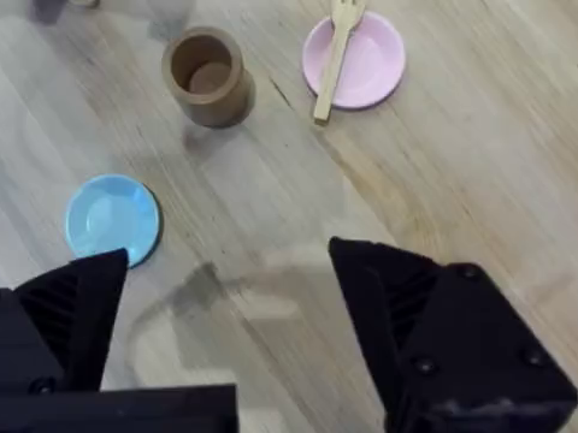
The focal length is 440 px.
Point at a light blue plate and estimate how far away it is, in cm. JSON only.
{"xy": [113, 219], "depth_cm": 36.4}
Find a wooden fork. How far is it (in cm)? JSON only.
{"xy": [335, 54], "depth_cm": 34.2}
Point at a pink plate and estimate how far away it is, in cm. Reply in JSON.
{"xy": [373, 60], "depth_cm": 34.9}
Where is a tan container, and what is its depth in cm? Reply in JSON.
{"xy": [205, 75], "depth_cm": 36.2}
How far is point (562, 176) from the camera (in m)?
0.331
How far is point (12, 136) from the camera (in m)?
0.384
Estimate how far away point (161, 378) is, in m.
0.352
